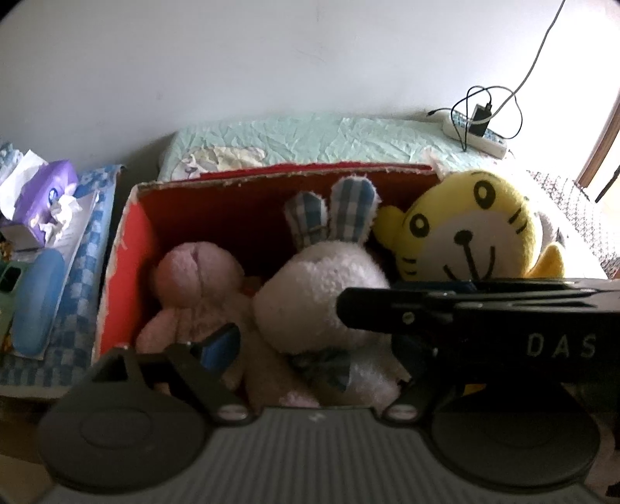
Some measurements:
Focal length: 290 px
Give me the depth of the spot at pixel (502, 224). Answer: Roughly 15 cm.
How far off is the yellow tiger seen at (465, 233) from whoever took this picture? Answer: Roughly 17 cm.
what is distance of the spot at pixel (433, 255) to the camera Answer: Roughly 18 cm.
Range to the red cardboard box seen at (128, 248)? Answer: Roughly 15 cm.
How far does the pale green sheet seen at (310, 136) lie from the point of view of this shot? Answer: Roughly 49 cm.
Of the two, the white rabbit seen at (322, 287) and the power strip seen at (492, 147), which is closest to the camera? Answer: The white rabbit.
